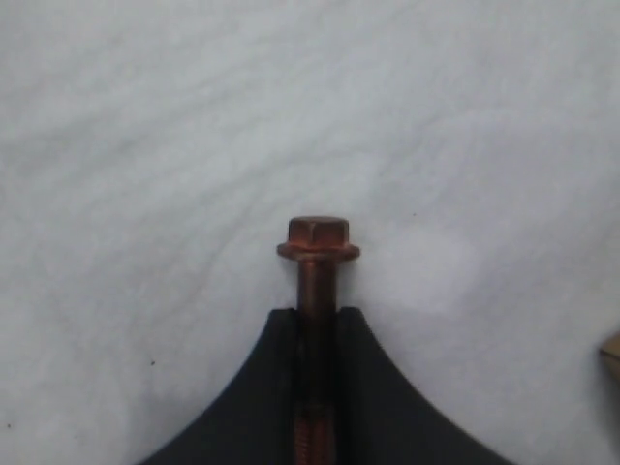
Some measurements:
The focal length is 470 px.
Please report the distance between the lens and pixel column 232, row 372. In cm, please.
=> 12.7 cm
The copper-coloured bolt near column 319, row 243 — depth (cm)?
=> 11.0 cm
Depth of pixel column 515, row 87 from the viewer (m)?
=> 0.128 m
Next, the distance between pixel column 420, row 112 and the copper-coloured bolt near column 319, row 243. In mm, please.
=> 47 mm
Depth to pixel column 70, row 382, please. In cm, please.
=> 12.5 cm
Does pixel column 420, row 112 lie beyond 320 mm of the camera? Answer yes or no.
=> No
